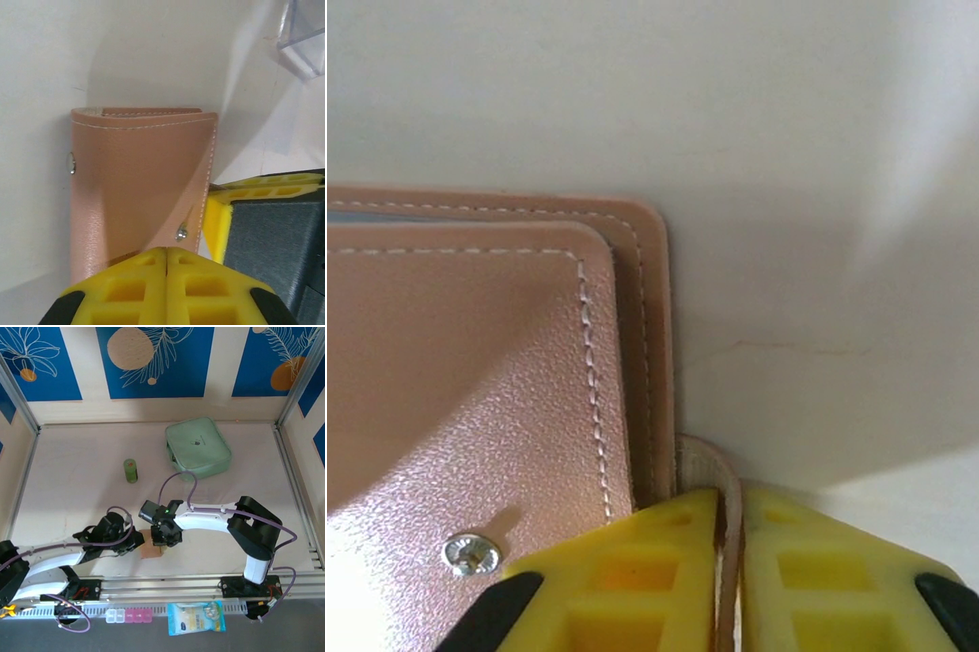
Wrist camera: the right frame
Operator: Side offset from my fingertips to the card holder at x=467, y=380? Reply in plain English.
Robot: 0.036 metres to the left or so.
